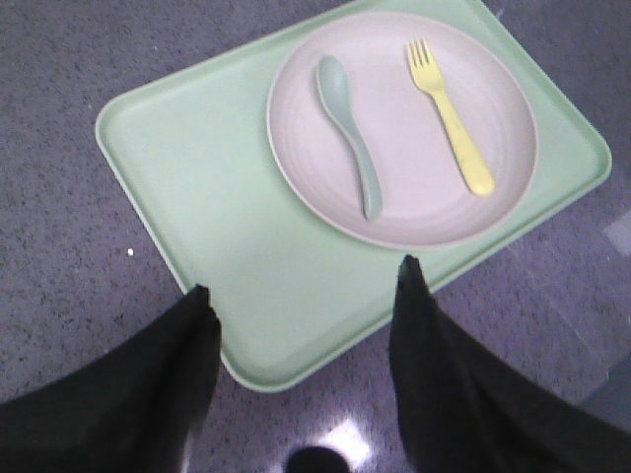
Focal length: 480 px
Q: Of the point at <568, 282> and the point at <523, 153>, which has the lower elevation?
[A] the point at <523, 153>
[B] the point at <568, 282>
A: B
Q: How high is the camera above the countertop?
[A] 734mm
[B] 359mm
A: B
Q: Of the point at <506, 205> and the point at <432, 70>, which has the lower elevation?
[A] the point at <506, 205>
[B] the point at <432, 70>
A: B
